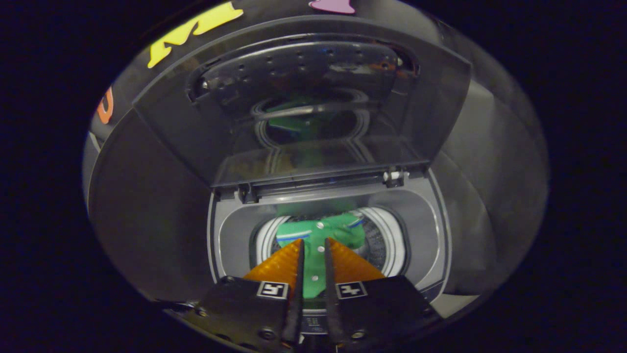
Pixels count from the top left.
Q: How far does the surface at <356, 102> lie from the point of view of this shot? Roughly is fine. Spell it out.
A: twelve centimetres
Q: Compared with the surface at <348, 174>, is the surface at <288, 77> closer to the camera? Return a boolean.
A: true
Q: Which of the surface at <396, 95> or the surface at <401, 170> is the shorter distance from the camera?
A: the surface at <396, 95>
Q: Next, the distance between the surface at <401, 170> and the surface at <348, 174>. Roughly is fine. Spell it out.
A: eight centimetres
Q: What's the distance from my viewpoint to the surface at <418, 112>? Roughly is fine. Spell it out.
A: thirteen centimetres
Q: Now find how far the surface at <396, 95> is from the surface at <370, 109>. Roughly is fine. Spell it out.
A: three centimetres
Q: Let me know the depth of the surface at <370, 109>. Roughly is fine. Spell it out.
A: thirteen centimetres
